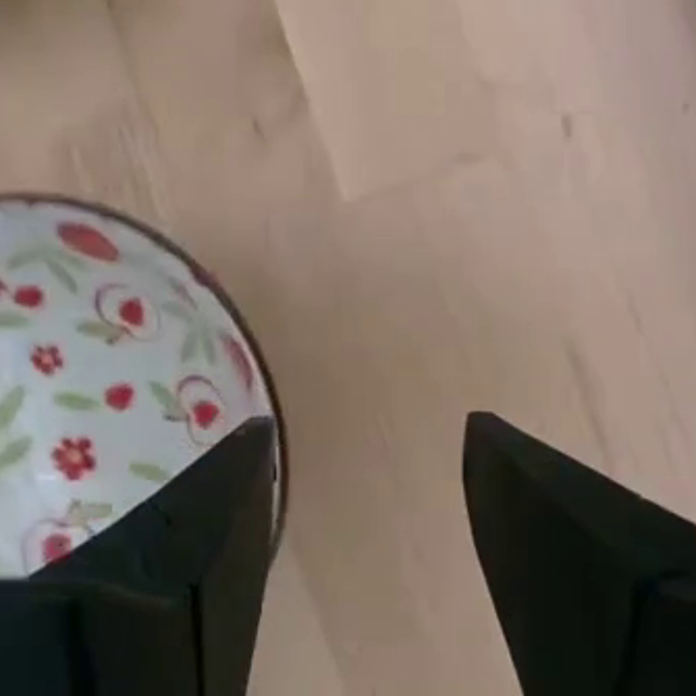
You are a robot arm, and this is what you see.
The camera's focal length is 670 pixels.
Prompt: depth of the patterned bowl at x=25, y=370
Tell me briefly.
Response: The camera is 192 millimeters from the patterned bowl.

Prompt: Estimate the left/right move needed to align the gripper with the patterned bowl. Tell me briefly.
Response: Estimate: 89 millimeters left.

